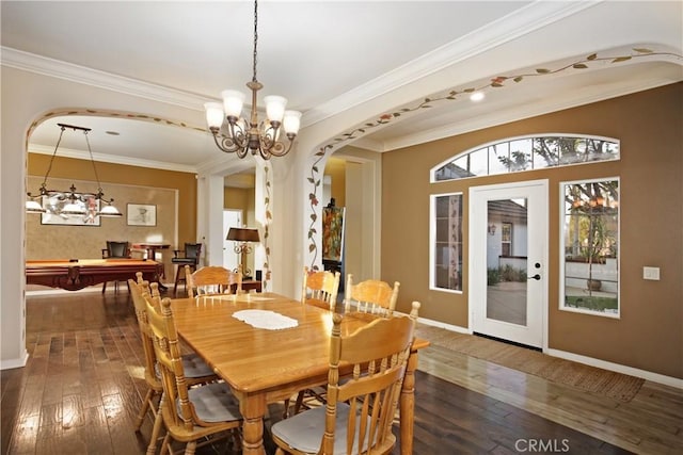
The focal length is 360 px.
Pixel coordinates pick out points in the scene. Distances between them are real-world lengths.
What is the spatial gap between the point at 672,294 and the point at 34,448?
486 cm

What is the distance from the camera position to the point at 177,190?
8523mm

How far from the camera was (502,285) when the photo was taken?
178 inches

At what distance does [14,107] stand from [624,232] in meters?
5.69

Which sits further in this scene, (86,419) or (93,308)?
(93,308)

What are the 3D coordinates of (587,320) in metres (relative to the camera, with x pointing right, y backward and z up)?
(2.52, -3.71, -0.95)

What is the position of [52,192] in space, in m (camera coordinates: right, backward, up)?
(-4.98, -6.25, 0.61)

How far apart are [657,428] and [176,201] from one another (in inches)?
347

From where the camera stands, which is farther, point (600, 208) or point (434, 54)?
point (600, 208)

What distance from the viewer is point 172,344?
1.46 meters

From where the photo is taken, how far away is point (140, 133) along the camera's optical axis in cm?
586

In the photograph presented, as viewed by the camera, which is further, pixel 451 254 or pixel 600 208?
pixel 451 254

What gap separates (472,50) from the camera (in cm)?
277

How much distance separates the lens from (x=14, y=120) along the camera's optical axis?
3.16 m

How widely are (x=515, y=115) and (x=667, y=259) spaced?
6.88ft

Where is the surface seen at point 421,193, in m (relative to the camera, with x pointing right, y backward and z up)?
(1.18, -5.39, 0.51)

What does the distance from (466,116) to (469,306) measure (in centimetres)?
246

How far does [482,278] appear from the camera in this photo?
15.4 feet

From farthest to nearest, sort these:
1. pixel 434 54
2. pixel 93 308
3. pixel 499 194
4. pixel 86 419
1. pixel 93 308
2. pixel 499 194
3. pixel 434 54
4. pixel 86 419

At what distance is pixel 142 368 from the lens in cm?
337

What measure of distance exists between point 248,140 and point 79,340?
11.4ft

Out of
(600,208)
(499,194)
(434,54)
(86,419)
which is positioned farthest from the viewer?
(499,194)

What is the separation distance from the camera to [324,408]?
68.9 inches
